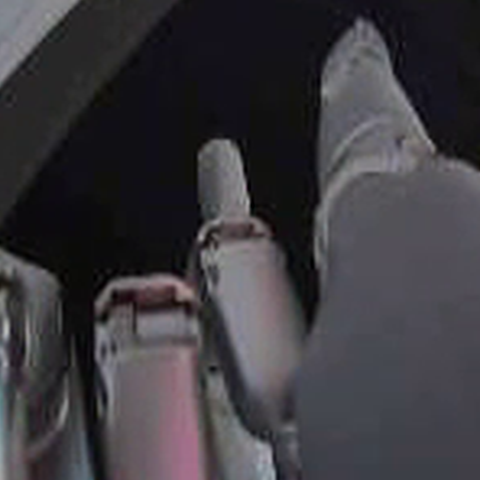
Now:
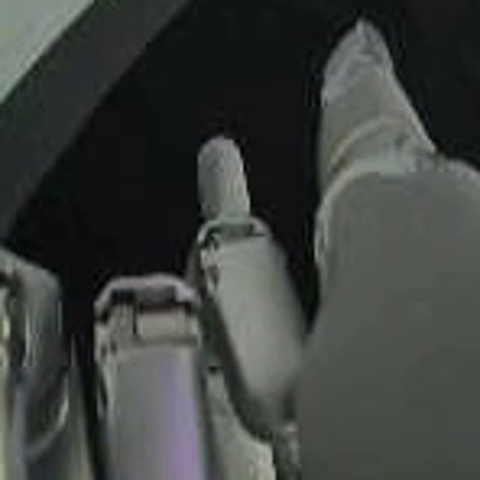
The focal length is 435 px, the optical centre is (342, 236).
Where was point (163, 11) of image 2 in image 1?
[160, 4]
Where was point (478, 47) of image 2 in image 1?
[477, 45]
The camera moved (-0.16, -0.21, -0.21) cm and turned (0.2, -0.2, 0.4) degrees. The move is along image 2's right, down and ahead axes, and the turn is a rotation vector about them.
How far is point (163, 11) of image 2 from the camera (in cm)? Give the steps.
Match in image 1: (160, 4)
Lens distortion: too large to triangulate
Depth ~ 31.0 cm
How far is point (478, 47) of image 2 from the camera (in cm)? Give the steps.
Match in image 1: (477, 45)
Lens distortion: too large to triangulate
Depth ~ 95.6 cm
